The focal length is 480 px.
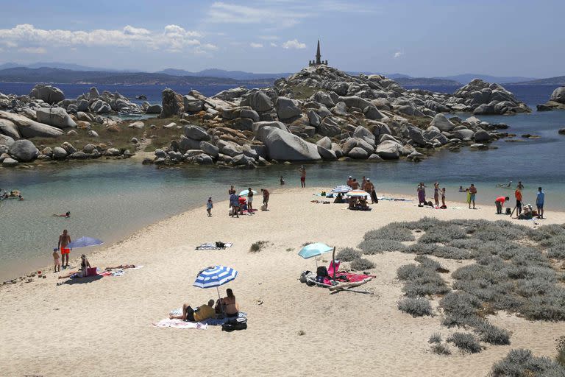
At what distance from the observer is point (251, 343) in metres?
14.0

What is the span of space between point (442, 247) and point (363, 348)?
939 centimetres

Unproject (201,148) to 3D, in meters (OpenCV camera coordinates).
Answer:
(-9.33, -4.60, 54.97)

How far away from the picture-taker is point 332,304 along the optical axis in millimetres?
16453

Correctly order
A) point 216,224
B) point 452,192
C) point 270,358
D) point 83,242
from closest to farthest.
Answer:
point 270,358 < point 83,242 < point 216,224 < point 452,192

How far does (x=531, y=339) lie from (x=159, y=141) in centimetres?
5351

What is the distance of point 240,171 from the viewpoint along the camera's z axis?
50094 millimetres

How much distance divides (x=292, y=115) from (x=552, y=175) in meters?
31.6

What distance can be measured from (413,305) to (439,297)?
1483 millimetres

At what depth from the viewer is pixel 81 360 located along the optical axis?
1324 centimetres

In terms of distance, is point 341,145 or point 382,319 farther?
point 341,145

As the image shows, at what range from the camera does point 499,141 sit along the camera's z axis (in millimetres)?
71875

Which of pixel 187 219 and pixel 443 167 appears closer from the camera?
pixel 187 219

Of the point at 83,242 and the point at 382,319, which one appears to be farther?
the point at 83,242

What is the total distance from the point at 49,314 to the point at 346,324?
10.5 m

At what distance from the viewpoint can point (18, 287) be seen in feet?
65.9

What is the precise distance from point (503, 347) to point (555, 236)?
11184 millimetres

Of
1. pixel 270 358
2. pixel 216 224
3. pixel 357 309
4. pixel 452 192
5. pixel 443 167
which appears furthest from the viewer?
pixel 443 167

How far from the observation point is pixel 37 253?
24906 millimetres

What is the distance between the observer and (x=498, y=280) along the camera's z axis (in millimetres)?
17312

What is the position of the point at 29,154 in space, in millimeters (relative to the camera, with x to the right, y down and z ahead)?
(-27867, -3681, 52656)

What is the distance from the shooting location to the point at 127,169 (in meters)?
50.6

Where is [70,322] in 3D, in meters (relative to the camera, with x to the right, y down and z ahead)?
(-7.19, 4.53, 16.23)
